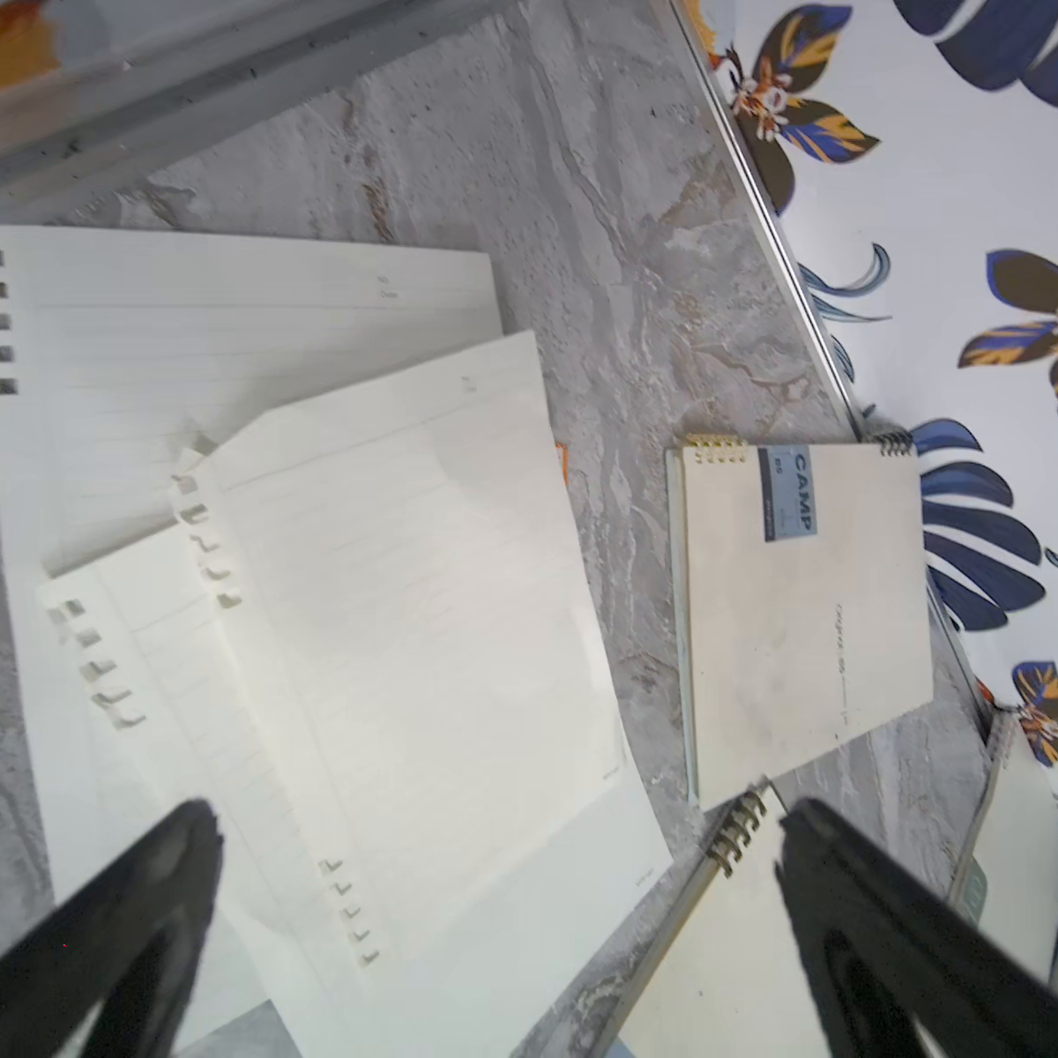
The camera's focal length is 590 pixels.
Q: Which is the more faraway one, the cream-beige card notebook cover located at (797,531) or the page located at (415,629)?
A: the cream-beige card notebook cover
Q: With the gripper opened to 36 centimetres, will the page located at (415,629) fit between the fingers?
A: yes
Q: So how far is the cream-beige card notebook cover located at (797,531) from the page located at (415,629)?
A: 264 millimetres
